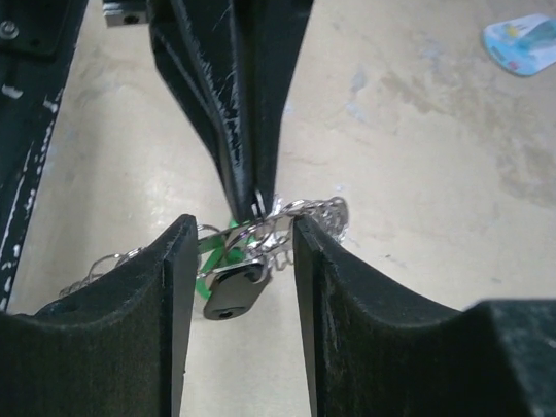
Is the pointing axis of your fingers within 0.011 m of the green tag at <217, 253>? Nope.
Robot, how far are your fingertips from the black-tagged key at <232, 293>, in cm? 4.3
